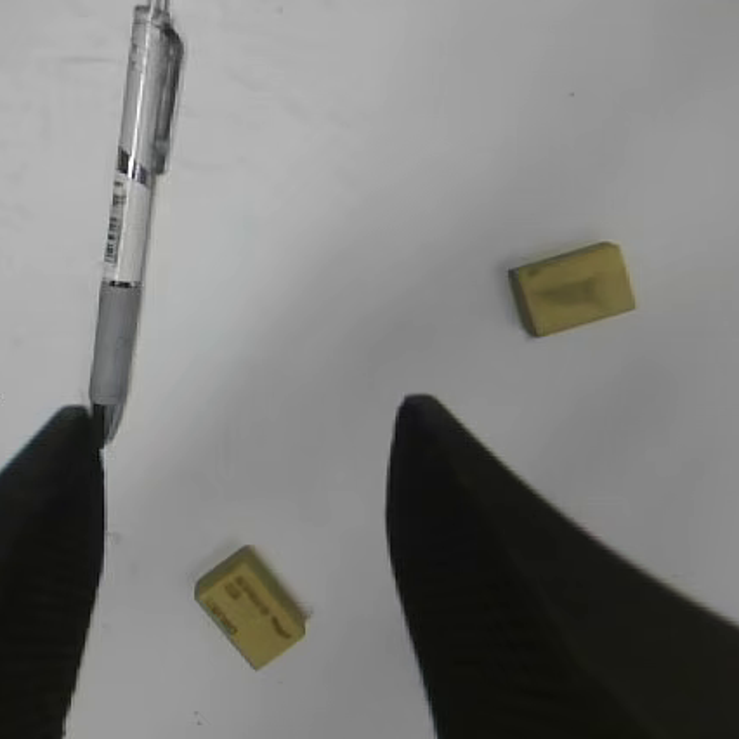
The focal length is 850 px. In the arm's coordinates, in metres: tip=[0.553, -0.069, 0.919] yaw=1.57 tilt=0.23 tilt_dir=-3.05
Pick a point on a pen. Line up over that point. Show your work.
Pen: pixel (130, 202)
Spot straight below the gripper: (251, 277)
Error right in the image ≈ -0.037 m
Error up in the image ≈ 0.024 m
Image right, in the arm's axes = (cos(yaw), sin(yaw)) = (cos(1.57), sin(1.57)) = (0.001, 1.000)
Image up, in the arm's axes = (-sin(yaw), cos(yaw)) = (-1.000, 0.001)
Move = error right * image right + error up * image up = -0.037 * (0.001, 1.000) + 0.024 * (-1.000, 0.001) = (-0.024, -0.037) m
New position = tip + move = (0.553, -0.069) + (-0.024, -0.037) = (0.529, -0.106) m
Length of the move = sqrt((-0.024)^2 + (-0.037)^2) = 0.044 m
Lined up already (within 0.02 m)? 0.044 >= 0.02, so no
